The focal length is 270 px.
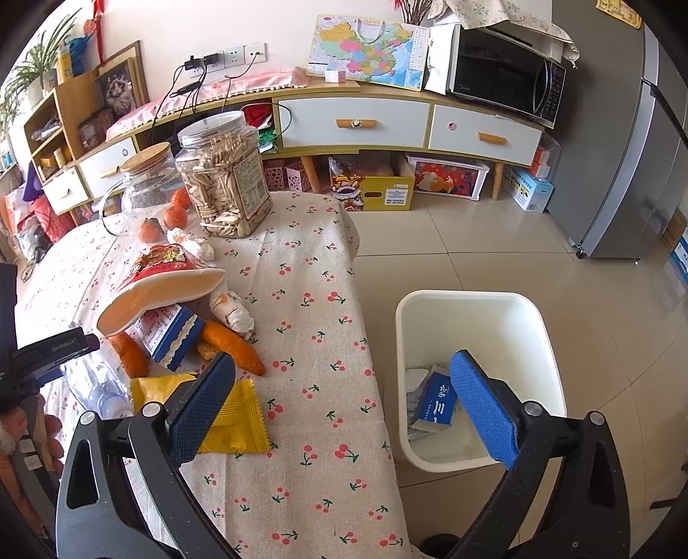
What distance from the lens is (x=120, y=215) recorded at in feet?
1.243

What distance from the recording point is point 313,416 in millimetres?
193

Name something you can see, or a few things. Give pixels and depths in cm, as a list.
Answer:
- yellow packet (234, 424): 16.4 cm

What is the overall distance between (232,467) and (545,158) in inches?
52.03

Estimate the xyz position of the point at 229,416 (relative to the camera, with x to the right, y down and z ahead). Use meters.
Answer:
(-0.084, 0.099, 0.163)

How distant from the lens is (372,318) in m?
0.623

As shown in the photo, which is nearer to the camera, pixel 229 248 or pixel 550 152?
pixel 229 248

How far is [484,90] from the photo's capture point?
1.886 ft

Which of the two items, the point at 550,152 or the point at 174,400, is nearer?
the point at 174,400

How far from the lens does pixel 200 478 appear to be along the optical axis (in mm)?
146

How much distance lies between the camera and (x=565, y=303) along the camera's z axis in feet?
2.091

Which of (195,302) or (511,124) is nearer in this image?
(195,302)

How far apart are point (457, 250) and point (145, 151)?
0.828m

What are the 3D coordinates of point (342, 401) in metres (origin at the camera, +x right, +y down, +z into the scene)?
(-0.001, 0.100, 0.203)

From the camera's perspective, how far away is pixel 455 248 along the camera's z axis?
2.567 ft

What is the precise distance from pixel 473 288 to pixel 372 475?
63.3cm

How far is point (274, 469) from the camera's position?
160 mm

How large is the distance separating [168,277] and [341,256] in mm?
193
